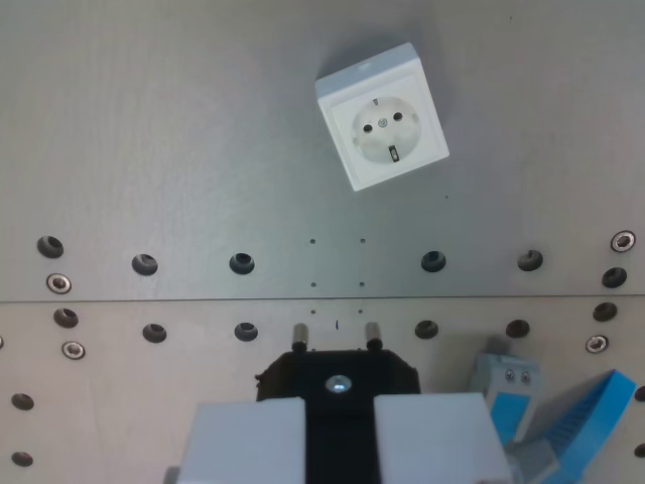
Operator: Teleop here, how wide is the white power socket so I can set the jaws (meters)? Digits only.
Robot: 0.060
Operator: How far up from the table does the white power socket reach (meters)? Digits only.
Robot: 0.051
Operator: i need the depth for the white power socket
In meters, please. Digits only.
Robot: 0.362
